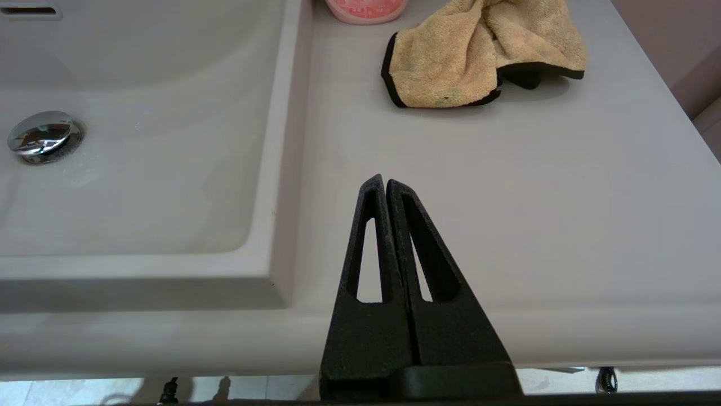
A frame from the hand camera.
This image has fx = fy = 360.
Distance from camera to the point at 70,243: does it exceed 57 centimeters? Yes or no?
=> no
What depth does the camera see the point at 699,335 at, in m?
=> Roughly 0.225 meters.
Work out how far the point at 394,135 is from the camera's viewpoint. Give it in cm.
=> 31.7 centimeters, roughly.
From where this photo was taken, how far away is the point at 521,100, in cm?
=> Approximately 33.5 centimeters.
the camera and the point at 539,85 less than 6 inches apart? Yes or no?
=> no
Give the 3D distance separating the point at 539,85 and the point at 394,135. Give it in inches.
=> roughly 6.0 inches
